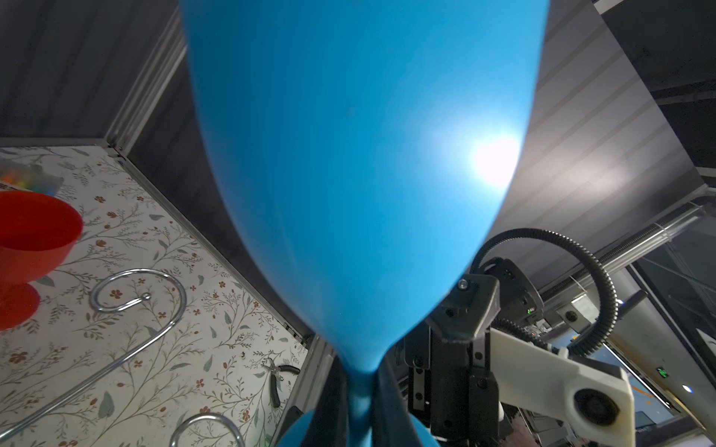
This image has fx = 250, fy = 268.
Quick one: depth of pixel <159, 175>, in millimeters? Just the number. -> 695
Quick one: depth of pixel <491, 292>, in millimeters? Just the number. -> 158
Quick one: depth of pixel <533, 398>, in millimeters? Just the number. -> 178
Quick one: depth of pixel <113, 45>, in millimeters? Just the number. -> 505
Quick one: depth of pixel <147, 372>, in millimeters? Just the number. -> 412
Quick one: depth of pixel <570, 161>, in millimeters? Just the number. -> 538
